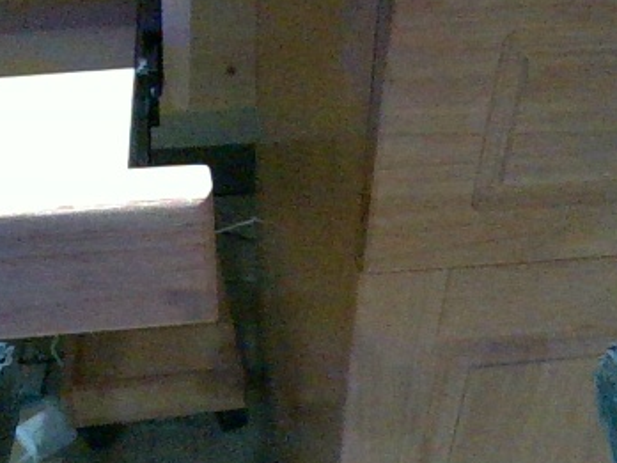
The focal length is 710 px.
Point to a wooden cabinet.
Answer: (527, 314)
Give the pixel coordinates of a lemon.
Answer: not in this picture
